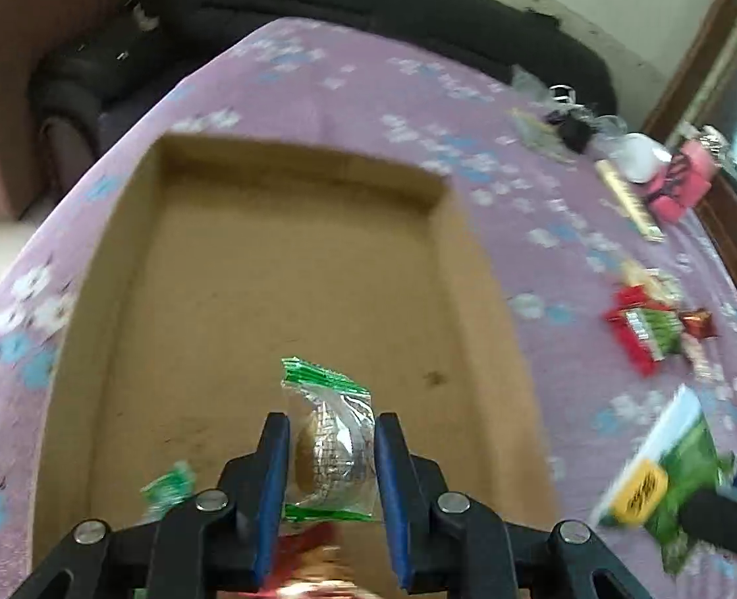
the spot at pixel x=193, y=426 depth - 0.154 m
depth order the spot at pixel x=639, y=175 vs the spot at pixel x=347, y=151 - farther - The spot at pixel x=639, y=175
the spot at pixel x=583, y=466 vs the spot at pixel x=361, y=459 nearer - The spot at pixel x=361, y=459
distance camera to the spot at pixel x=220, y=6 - 1.053 m
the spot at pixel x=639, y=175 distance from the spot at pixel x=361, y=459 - 0.662 m
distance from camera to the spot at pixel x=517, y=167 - 0.406 m
